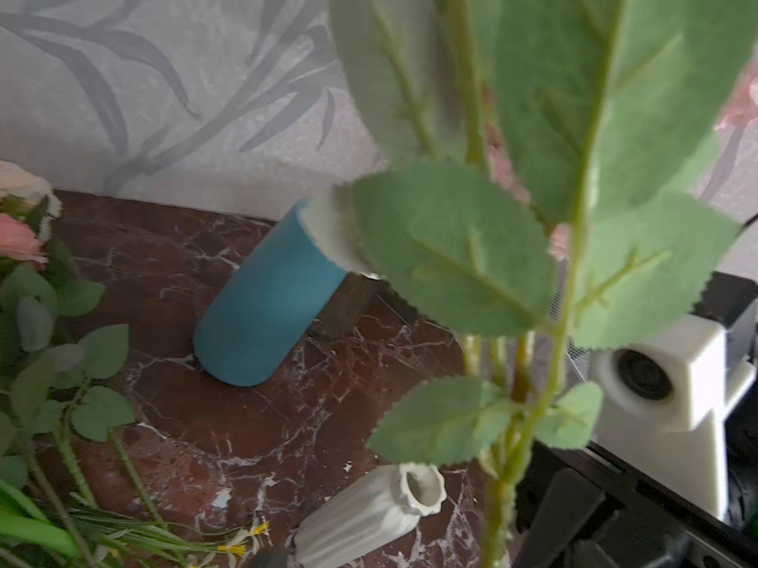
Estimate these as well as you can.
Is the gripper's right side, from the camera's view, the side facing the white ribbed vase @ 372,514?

No

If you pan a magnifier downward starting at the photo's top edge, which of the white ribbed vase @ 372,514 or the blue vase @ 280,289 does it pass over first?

The blue vase

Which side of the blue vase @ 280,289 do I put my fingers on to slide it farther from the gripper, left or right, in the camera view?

Right

